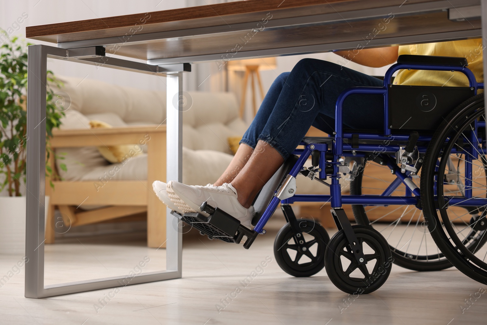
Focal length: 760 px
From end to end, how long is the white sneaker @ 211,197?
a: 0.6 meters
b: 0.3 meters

b

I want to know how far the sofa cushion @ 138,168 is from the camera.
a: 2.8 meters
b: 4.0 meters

b

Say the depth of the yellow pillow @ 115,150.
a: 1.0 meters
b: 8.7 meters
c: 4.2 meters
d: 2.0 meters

c

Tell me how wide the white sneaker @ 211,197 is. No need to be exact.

0.1 meters

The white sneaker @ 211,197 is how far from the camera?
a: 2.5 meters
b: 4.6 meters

a

